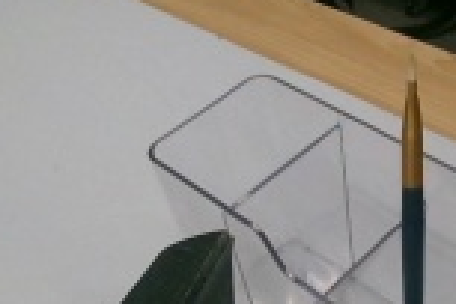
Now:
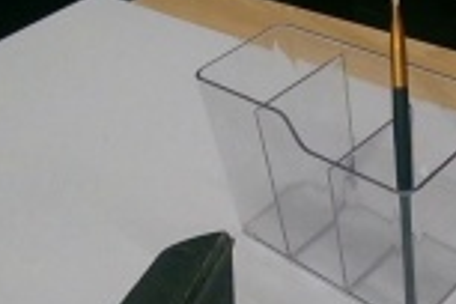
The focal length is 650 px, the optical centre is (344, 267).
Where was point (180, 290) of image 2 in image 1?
on the gripper
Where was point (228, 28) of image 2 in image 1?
[203, 18]
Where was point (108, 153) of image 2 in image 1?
[58, 189]
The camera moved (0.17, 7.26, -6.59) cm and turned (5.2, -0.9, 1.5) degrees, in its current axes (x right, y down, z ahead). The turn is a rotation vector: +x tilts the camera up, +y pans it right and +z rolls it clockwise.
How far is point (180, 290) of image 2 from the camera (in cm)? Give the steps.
Match in image 1: it moves with the camera, so can't triangulate
Depth ≈ 8.4 cm
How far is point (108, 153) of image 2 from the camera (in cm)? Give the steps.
Match in image 1: (58, 189)
Lens distortion: small
Without the rotation = (58, 189) rotated by (-5.2, 0.9, -1.5) degrees = (71, 256)
Disparity in y = 256 - 153 = 103 px
Pixels from centre = 256 - 267 = -11 px
Depth = (focal length * move down - pixels from centre * move ahead) / disparity = (650 * 7.26 - (-11) * (-6.59)) / 103 = (4719 - 72.49) / 103 = 4646.51 / 103 = 45.1 cm
